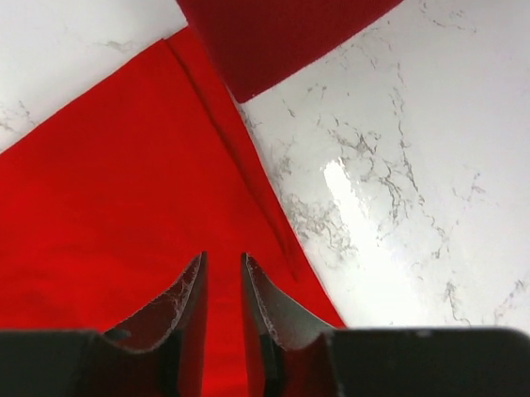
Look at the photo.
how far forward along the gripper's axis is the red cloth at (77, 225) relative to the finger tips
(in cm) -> The axial distance from the jaws to the red cloth at (77, 225) is 4.2cm.
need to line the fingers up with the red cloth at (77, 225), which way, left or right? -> From the hand's current position, the red cloth at (77, 225) is to the left.
